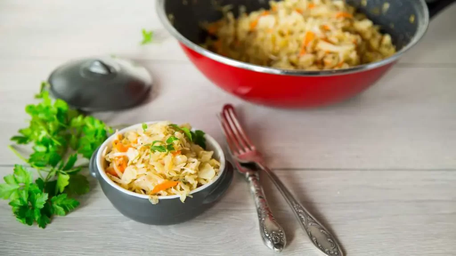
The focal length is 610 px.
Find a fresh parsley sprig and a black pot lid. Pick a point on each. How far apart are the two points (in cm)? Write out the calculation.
Fresh parsley sprig: at (192, 135), depth ≈ 49.1 cm
Black pot lid: at (100, 84), depth ≈ 59.8 cm
Gap in the image plane ≈ 10.9 cm
Depth gap = 59.8 − 49.1 = 10.7 cm
Distance = √(gap in the image plane² + depth gap²) = √(10.9² + 10.7²) = 15.3 cm
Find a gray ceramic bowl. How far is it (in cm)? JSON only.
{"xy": [165, 202], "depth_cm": 44.6}
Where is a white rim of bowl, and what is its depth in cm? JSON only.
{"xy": [160, 197], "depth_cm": 44.3}
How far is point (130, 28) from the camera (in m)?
0.767
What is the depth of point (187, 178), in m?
0.456
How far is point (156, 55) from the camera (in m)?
0.699
